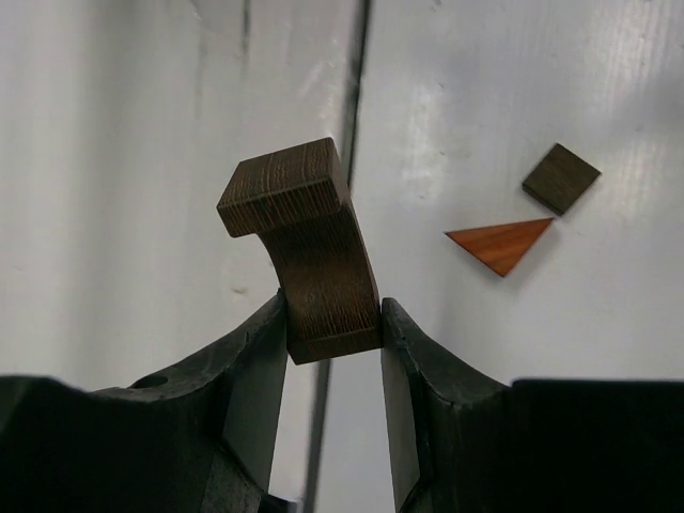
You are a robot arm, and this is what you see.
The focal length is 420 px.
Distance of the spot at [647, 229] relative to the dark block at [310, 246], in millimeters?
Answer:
~206 millimeters
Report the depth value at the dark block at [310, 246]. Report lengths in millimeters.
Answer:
That's 124 millimeters.
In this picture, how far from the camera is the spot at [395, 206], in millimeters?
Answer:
That's 285 millimeters.
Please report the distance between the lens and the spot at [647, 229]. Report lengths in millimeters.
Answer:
Estimated at 231 millimeters.
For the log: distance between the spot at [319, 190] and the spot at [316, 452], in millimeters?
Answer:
257 millimeters or so.
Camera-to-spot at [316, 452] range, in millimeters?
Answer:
The camera is 305 millimeters from the spot at [316, 452].
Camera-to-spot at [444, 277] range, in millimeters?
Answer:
I'd say 272 millimeters.
